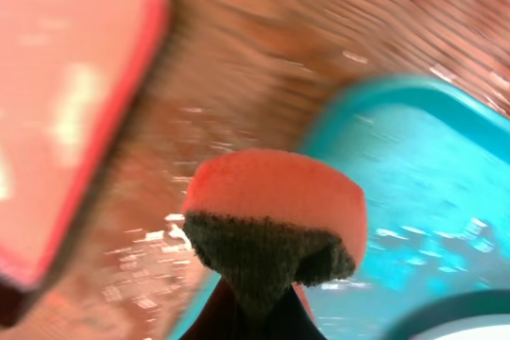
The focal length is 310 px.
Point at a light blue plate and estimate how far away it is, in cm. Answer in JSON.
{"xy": [452, 170], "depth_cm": 17.0}
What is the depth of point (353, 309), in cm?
20.5
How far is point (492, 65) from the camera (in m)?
0.158
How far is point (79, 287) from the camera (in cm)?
25.7
